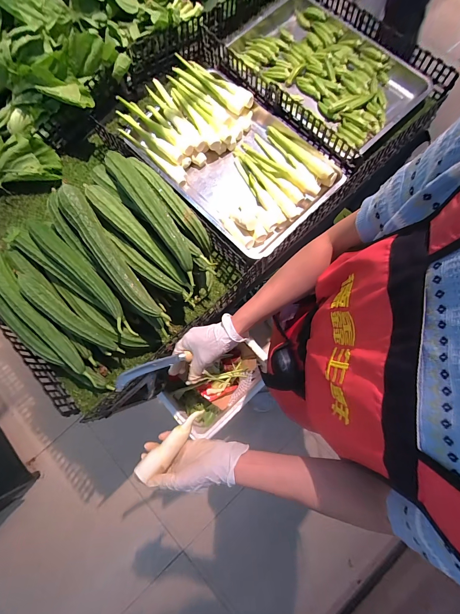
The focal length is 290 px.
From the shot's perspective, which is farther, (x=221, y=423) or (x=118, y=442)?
(x=118, y=442)

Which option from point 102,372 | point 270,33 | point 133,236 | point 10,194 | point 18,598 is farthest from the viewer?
point 18,598

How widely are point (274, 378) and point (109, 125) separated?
0.92 meters

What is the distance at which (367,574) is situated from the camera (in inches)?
47.63

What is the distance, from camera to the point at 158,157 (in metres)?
0.81

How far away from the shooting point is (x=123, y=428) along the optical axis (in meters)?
1.46

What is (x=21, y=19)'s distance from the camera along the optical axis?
68.2 centimetres

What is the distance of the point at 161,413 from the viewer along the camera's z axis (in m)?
1.51

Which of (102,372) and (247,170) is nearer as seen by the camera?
(102,372)

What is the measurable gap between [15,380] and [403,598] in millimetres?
1875

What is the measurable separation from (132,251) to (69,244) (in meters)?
0.14

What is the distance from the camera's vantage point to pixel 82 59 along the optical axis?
2.395 feet

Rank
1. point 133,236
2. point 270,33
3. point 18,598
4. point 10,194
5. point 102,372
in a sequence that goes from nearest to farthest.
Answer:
1. point 133,236
2. point 102,372
3. point 10,194
4. point 270,33
5. point 18,598

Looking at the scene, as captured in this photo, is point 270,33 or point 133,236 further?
point 270,33

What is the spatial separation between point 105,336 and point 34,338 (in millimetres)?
165

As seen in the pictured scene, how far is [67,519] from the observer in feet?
4.29

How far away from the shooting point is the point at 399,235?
283 millimetres

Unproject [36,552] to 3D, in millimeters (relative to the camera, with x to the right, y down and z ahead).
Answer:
(-863, 1094, 1278)

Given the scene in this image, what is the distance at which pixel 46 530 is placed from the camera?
129.2cm

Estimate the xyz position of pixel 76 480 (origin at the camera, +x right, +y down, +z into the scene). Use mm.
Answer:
(-726, 820, 1353)

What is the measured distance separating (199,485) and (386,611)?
121.2 centimetres

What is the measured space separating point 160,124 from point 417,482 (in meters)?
0.98

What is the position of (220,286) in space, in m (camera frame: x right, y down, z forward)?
(-0.026, -0.056, 0.798)
